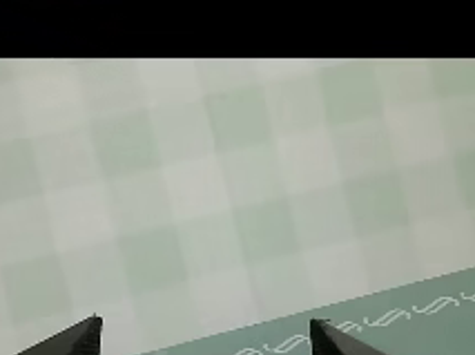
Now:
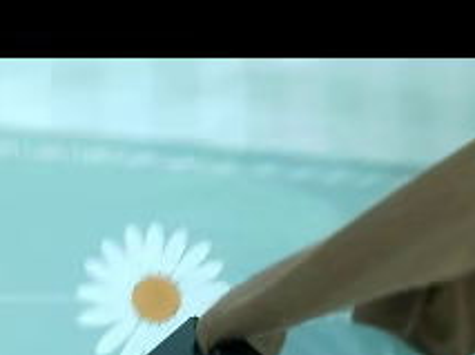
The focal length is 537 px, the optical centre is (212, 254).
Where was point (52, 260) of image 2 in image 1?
out of view
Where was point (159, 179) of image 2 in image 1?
out of view
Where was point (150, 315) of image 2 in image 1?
out of view
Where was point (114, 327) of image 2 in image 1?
out of view
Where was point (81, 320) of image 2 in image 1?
out of view
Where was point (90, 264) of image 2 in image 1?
out of view
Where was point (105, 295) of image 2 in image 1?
out of view
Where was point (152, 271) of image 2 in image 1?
out of view
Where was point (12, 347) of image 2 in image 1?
out of view
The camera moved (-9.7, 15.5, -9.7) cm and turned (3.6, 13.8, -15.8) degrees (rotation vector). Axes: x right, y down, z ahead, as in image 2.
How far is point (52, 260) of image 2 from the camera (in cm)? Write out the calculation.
Same point in image 1: out of view, so can't triangulate
Estimated depth ≈ 39.1 cm
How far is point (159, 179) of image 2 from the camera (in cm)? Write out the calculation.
Same point in image 1: out of view, so can't triangulate
Estimated depth ≈ 42.3 cm
